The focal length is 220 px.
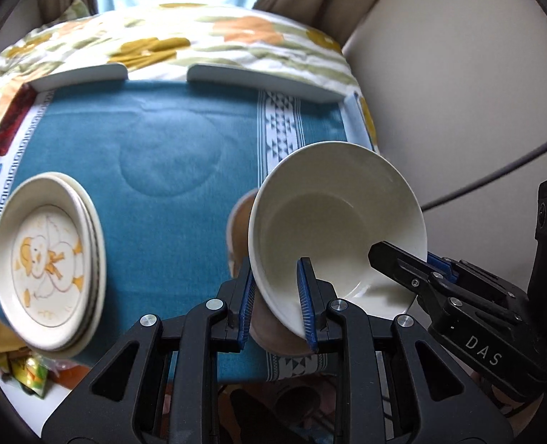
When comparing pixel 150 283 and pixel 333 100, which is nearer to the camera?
pixel 150 283

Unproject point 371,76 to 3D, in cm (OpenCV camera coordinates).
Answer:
(43.7, -64.4, 75.1)

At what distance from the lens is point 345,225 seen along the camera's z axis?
138 mm

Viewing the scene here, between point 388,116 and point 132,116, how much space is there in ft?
2.70

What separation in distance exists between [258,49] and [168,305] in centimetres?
79.5

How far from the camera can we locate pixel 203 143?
0.787 feet

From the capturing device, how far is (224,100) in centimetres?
26.8

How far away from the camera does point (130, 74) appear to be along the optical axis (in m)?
0.41

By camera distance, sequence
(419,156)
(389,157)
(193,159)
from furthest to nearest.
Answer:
(389,157), (419,156), (193,159)

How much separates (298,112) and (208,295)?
27.2 cm

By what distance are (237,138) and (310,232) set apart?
0.578 feet

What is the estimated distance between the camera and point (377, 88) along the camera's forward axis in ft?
2.38

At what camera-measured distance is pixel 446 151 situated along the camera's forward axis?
0.46 meters

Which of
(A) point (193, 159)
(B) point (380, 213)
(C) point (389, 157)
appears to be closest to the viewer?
(B) point (380, 213)

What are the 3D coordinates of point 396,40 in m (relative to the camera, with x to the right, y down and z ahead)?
(0.508, -0.739, 0.562)

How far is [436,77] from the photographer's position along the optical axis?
43.7cm

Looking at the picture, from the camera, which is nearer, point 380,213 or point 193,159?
point 380,213

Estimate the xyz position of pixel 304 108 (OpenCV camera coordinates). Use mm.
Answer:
(47, -173, 302)

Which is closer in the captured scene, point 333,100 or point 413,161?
point 333,100

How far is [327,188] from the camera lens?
0.13 m

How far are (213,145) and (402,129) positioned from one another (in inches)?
27.07

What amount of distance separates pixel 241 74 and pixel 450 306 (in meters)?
0.34

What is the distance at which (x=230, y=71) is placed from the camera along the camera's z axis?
25.9cm
